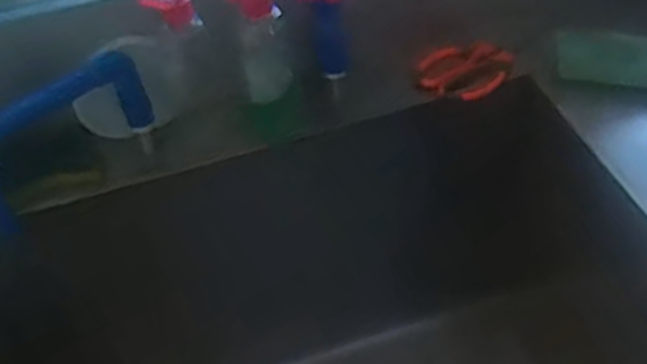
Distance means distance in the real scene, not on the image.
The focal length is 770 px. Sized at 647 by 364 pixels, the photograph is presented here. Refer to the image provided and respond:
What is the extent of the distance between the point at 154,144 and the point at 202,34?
13.1 centimetres

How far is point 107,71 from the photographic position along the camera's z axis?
0.725 meters

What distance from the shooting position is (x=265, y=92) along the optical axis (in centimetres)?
73.8

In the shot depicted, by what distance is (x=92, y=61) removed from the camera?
2.345ft

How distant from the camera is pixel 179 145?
0.793 metres

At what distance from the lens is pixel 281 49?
729mm

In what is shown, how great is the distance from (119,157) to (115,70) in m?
0.097

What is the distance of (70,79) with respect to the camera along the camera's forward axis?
2.319 feet

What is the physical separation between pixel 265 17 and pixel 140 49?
0.397 ft

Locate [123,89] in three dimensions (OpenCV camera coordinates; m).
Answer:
(-0.189, -0.088, 0.741)

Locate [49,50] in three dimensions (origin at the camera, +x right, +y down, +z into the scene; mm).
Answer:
(-253, -121, 728)

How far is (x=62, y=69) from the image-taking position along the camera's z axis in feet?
2.402

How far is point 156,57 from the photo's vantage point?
73.5cm

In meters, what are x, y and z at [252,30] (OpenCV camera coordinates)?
(-0.065, -0.138, 0.716)

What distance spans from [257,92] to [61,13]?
19.0 centimetres

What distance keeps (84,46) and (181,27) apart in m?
0.092

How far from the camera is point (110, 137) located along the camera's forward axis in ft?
2.542

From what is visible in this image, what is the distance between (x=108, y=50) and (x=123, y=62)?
0.017m
